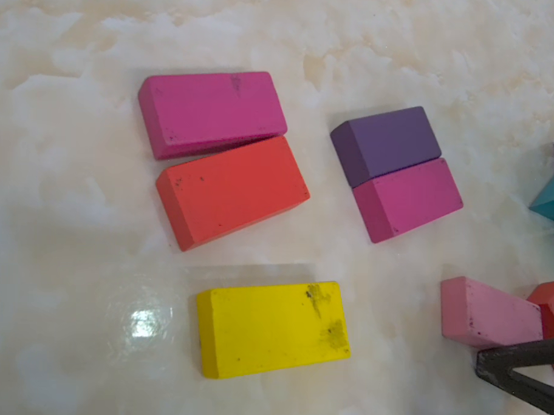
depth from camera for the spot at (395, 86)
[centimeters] 26.3cm or so.
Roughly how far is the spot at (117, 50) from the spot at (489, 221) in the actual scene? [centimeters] About 23.4cm apart.
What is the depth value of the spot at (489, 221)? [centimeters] Approximately 27.3cm.
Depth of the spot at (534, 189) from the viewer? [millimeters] Maybe 311mm.
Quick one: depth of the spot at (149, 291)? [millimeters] 147mm.
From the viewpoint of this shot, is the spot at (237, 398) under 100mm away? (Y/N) N
